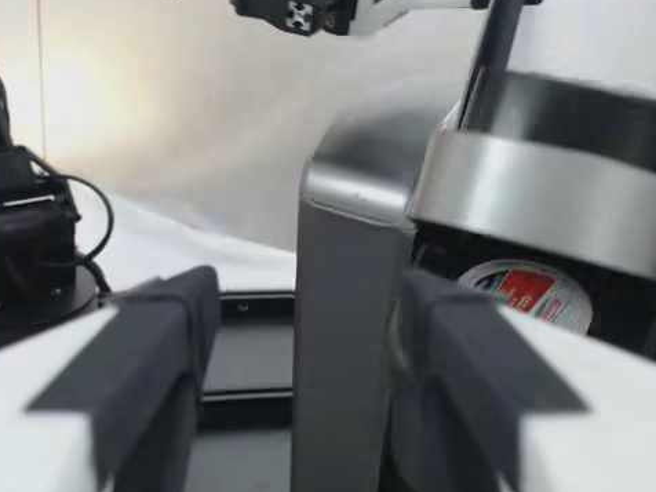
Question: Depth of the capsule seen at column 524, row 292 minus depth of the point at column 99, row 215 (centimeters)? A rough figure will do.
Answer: -72

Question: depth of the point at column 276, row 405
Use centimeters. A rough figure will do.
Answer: 71

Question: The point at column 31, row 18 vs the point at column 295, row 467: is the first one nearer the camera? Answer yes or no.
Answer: no

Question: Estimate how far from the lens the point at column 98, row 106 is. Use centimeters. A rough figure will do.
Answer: 98

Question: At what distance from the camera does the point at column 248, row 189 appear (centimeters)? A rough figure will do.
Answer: 100

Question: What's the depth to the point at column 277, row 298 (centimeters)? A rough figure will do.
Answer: 87

